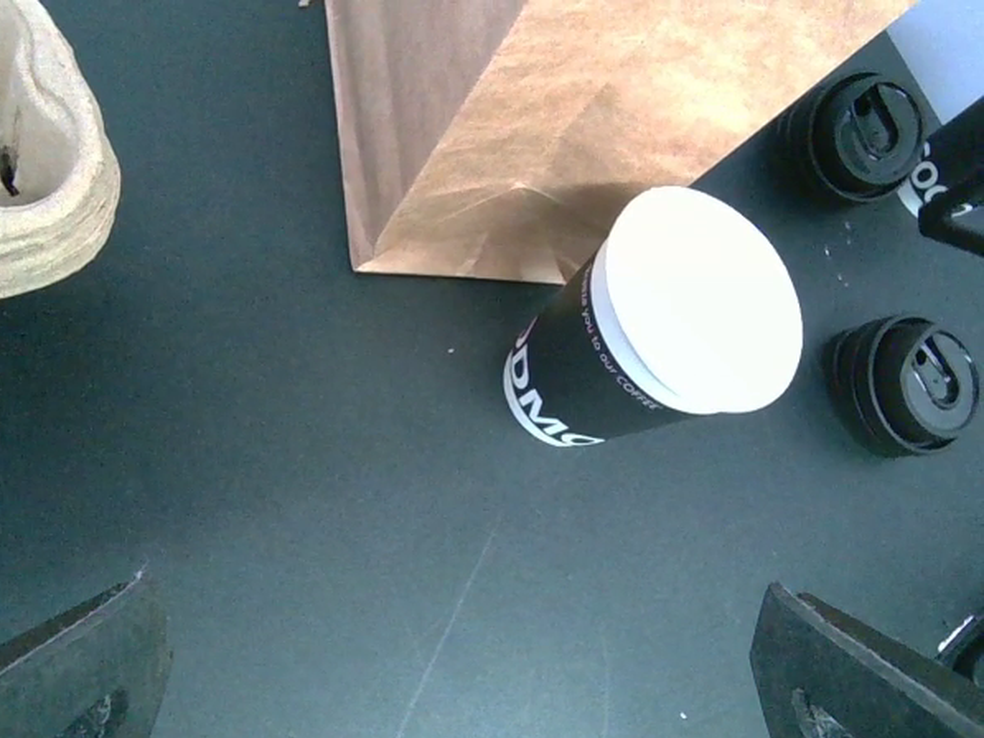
Q: The cup seen at (674, 328): still ahead of the fingertips after they advance 80 mm in the direction they face?
A: yes
Q: Say the move that gets the fingers lined up with the lid seen at (704, 297). Give it in millimetres.
A: 85 mm right, 4 mm up
Q: Quick one: is the cup seen at (674, 328) leftward of the tool tip?
A: no
